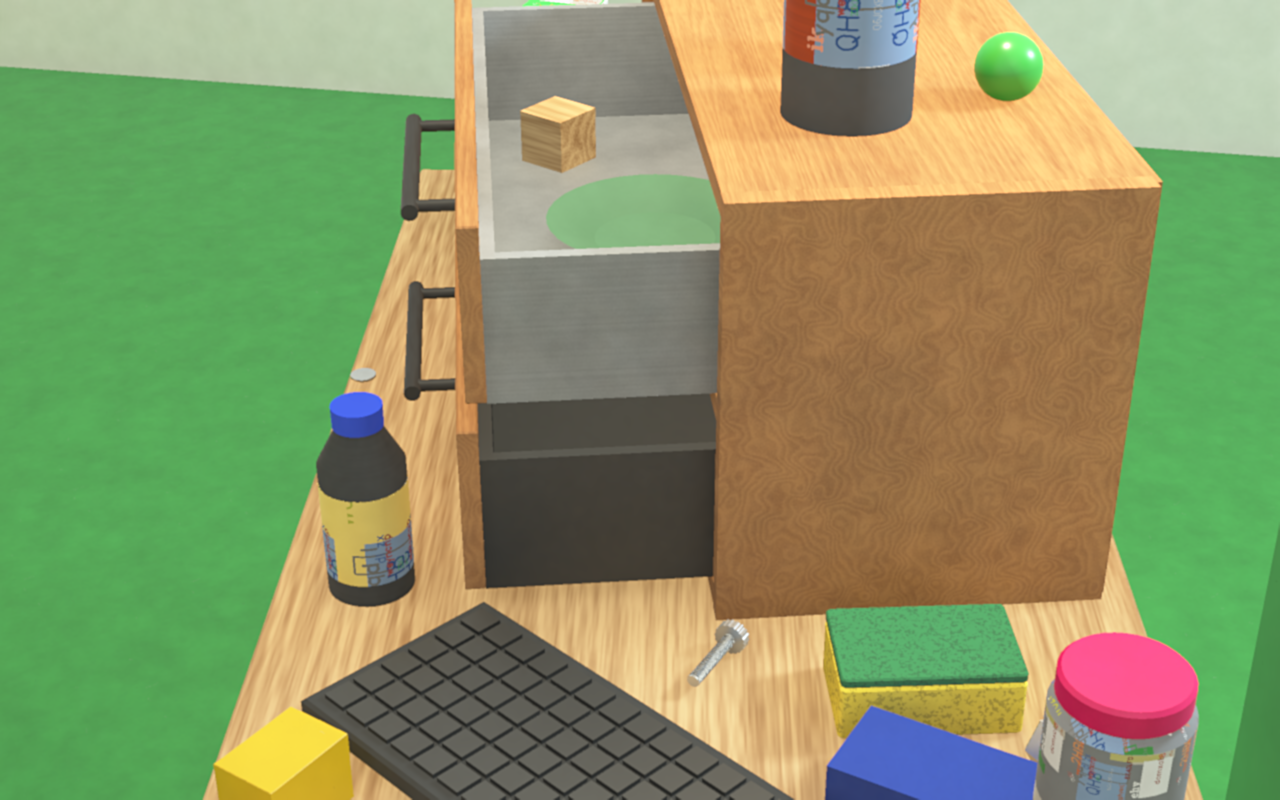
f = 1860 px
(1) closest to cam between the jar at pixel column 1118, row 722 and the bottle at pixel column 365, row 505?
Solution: The jar.
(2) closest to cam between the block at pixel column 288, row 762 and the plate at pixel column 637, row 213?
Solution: The block.
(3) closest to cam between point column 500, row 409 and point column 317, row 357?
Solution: Point column 500, row 409.
